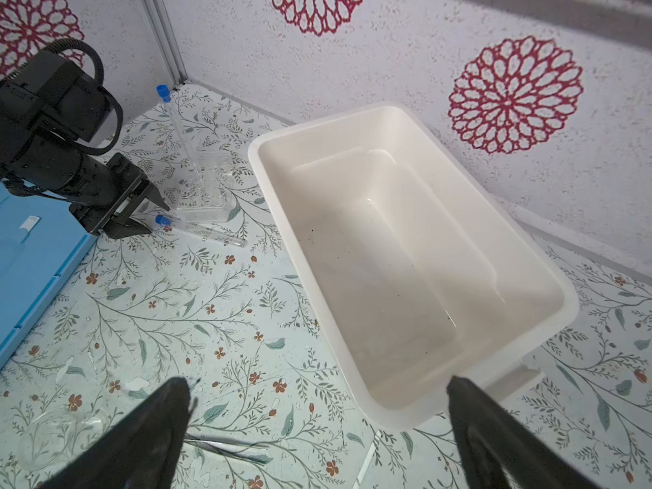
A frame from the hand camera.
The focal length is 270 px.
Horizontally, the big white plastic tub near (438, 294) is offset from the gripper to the right.
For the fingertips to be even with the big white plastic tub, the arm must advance 28 cm.
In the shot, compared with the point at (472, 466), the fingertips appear higher.
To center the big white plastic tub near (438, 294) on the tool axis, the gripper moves 19 cm right and 18 cm down.
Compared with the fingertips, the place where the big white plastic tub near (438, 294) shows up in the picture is higher.
